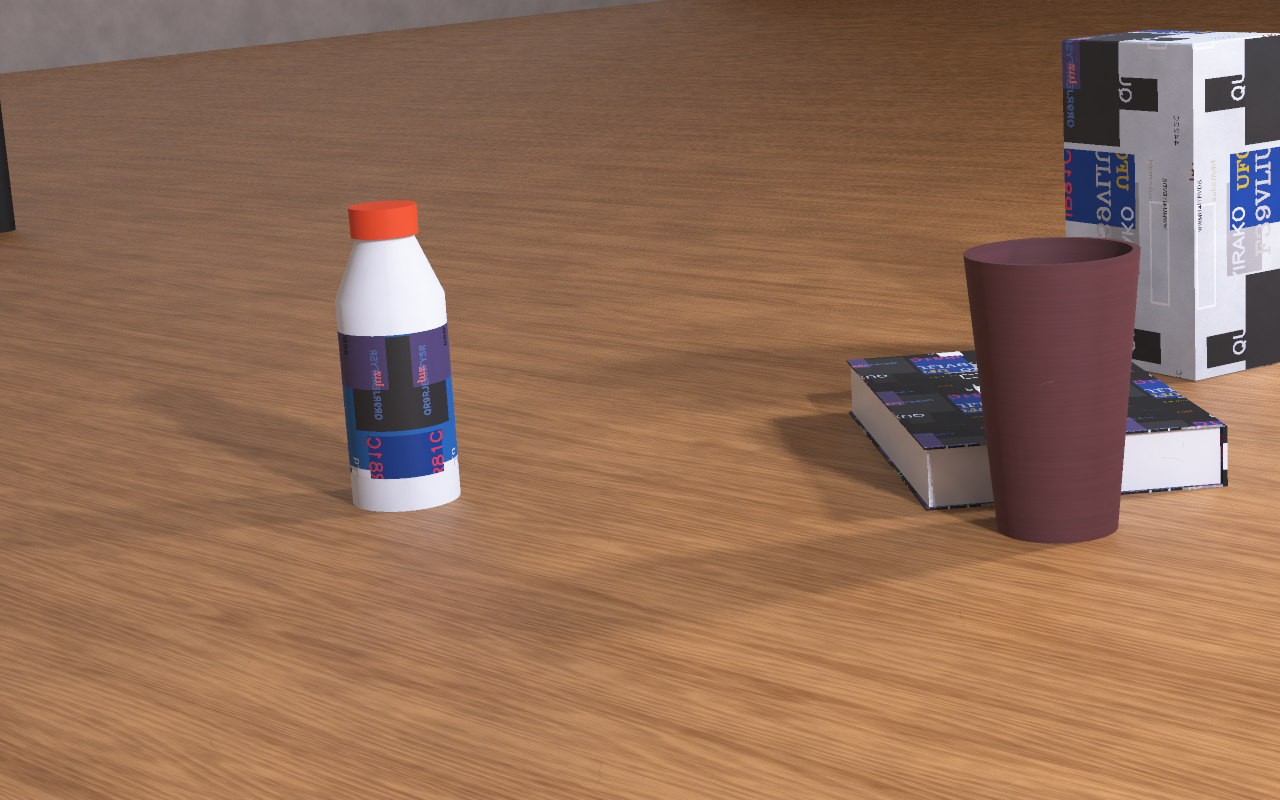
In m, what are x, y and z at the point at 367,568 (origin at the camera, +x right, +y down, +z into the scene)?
(-0.111, 0.068, 0.934)

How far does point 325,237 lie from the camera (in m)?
1.882

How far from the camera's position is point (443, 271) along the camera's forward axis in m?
1.672

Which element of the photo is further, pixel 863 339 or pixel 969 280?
pixel 863 339

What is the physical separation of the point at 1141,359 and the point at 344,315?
0.438m

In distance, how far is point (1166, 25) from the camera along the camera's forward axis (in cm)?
365.9

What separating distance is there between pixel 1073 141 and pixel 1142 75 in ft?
0.209

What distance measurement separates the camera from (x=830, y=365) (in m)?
1.268

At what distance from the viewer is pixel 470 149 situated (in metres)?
2.476

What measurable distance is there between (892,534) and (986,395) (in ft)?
0.231

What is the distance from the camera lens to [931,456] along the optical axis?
3.166 feet

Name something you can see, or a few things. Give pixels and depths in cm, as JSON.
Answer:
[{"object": "bottle", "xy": [395, 365], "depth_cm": 100.4}, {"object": "box", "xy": [1182, 187], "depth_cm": 115.8}]

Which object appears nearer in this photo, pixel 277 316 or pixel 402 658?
pixel 402 658

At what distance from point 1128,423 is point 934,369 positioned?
14.8cm

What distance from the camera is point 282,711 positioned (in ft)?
2.538

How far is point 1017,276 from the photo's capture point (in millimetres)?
881

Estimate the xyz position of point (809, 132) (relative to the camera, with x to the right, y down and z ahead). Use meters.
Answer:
(0.180, -0.283, 2.437)

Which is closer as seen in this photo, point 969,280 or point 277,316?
point 969,280
